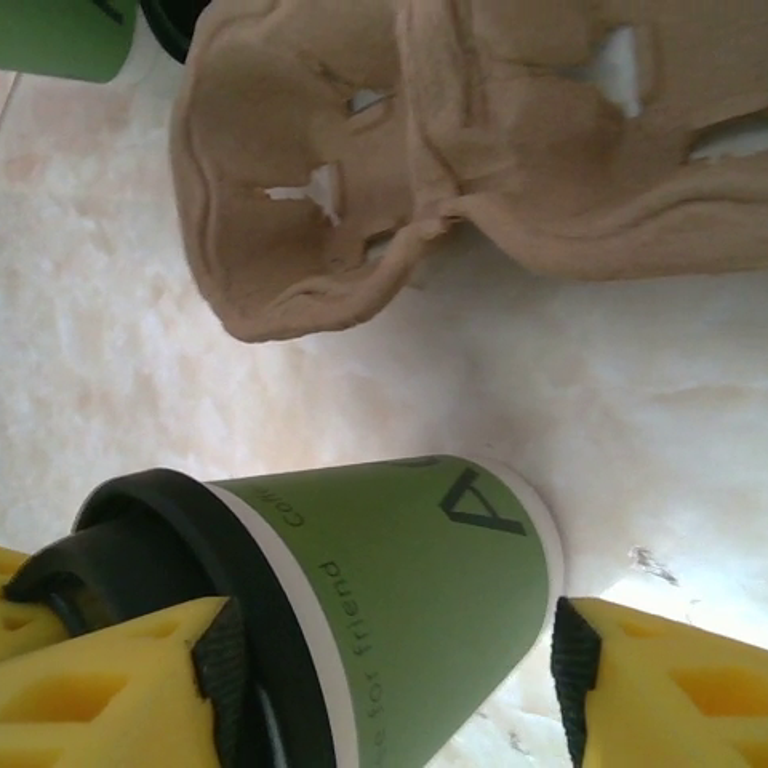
- Wrist camera up/down from the tool axis toward the brown pulp cup carrier located at (340, 127): up
- the brown pulp cup carrier located at (340, 127) left-right offset from the gripper axis (cm): left 1.9
- gripper advance to level with the brown pulp cup carrier located at (340, 127) (cm): 16.6
